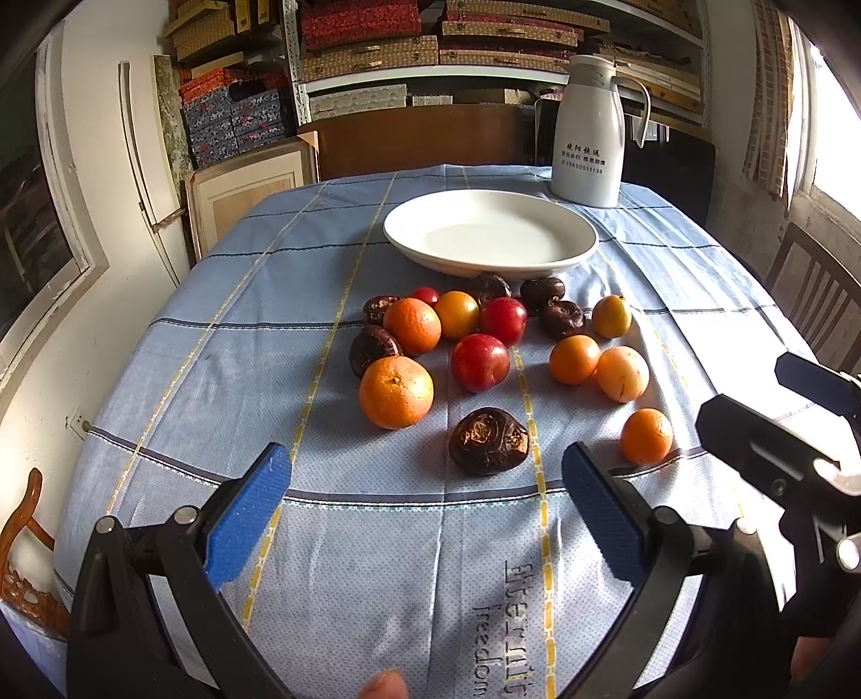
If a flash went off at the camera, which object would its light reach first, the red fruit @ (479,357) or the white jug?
the red fruit
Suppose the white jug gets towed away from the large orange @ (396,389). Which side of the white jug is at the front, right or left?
right
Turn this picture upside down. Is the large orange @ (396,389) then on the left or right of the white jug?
right
